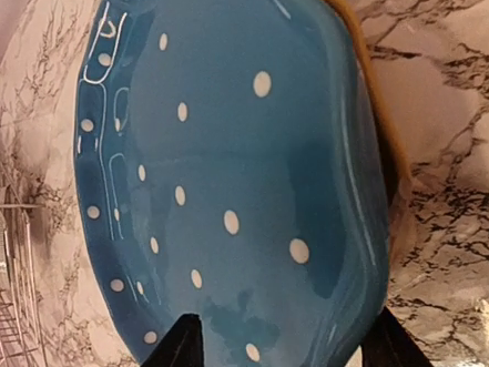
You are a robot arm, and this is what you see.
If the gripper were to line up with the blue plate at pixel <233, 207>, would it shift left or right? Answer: Left
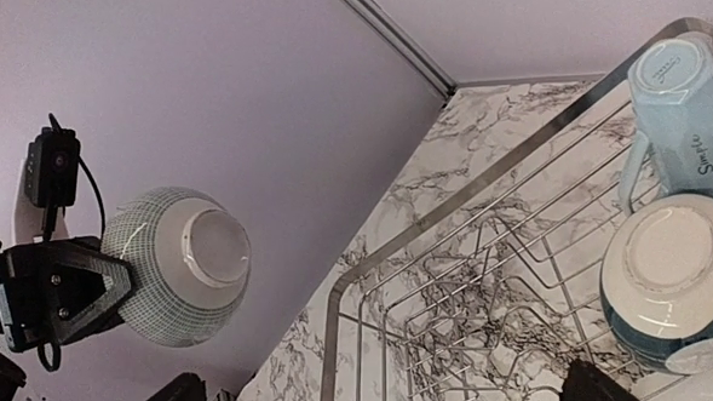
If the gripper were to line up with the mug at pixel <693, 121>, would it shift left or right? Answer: Right
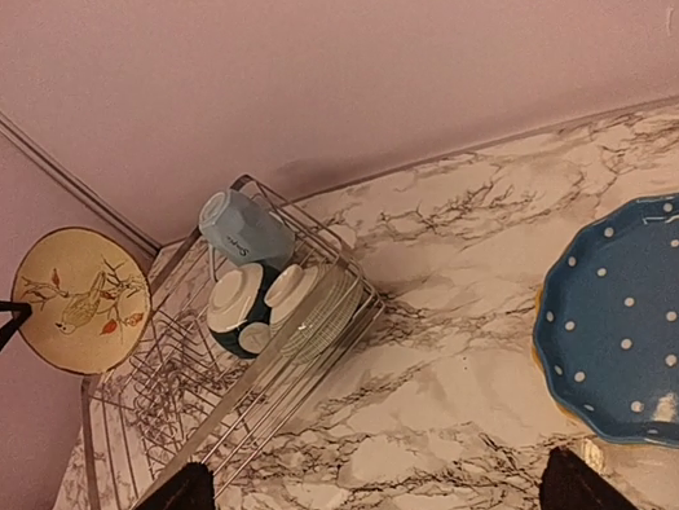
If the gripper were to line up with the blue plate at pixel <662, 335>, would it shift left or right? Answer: Right
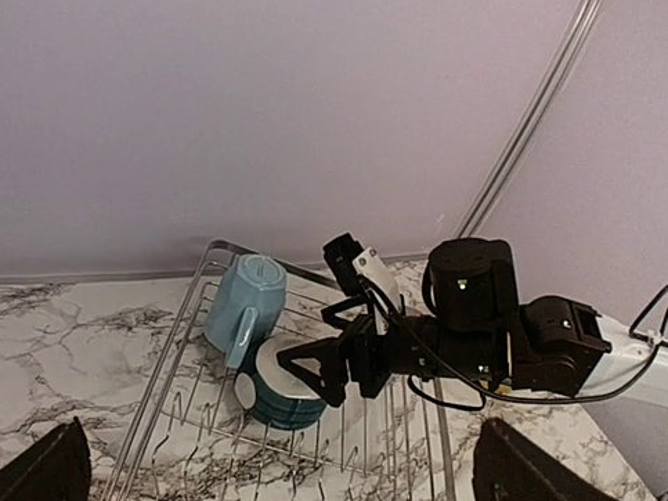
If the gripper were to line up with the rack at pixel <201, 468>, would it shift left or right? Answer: Left
